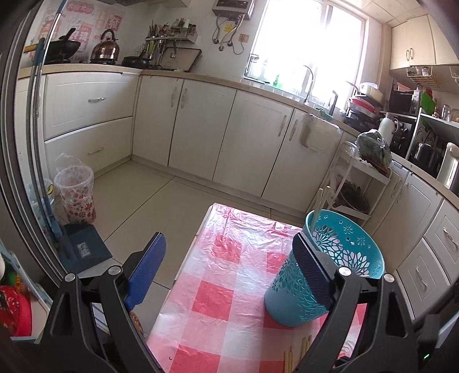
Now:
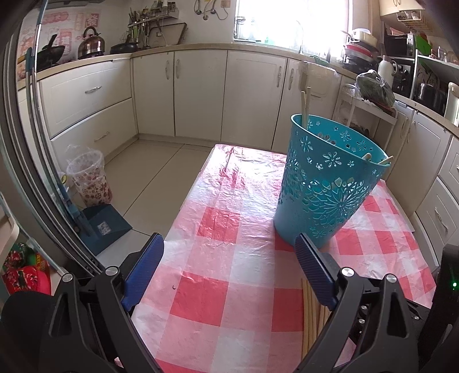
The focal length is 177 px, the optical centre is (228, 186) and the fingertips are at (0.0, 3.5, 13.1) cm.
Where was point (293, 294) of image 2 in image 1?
[276, 365]
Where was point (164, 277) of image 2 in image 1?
[160, 349]
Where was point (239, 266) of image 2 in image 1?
[230, 341]
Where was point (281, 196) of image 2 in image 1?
[277, 284]
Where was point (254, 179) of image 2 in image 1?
[249, 252]
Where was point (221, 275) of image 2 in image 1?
[213, 349]
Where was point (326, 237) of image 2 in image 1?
[311, 320]
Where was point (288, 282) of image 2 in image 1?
[272, 356]
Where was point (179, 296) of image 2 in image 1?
[175, 366]
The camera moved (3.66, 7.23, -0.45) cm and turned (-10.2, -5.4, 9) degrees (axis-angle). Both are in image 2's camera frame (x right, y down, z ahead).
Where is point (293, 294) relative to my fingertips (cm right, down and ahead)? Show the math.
In image 1: (276, 365)
Lens distortion: too large to triangulate
Estimated depth ≈ 17.5 cm
Right of the camera ≈ 7.9 cm
Down from the camera ≈ 13.1 cm
Offset = (right, down, depth) - fingertips = (7.9, 13.1, 17.5) - (0.0, 3.5, 13.1) = (7.9, 9.6, 4.4) cm
Between the fingers? no
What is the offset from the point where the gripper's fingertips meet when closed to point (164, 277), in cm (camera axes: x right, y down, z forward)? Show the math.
In image 1: (160, 349)
Lens distortion: too large to triangulate
Estimated depth ≈ 17.6 cm
Right of the camera ≈ -7.4 cm
Down from the camera ≈ 10.6 cm
Offset = (right, down, depth) - fingertips = (-7.4, 10.6, 17.6) - (0.0, 3.5, 13.1) = (-7.4, 7.1, 4.5) cm
Between the fingers? no
